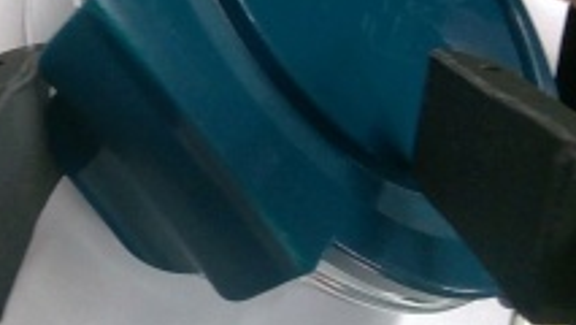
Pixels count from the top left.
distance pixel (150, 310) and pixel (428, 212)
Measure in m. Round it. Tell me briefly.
Pixel (150, 310) and pixel (428, 212) sit about 0.07 metres from each other.
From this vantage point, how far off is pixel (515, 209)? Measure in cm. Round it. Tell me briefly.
Pixel (515, 209) appears at a camera distance of 8 centimetres.
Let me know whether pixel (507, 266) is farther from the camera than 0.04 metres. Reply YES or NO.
YES.
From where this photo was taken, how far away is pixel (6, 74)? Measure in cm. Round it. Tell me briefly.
The distance from the camera to pixel (6, 74) is 8 centimetres.
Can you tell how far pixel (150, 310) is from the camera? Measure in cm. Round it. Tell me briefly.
Relative to the camera, pixel (150, 310) sits at a depth of 14 centimetres.
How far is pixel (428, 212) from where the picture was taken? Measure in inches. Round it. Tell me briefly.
From the lens, pixel (428, 212) is about 4 inches away.
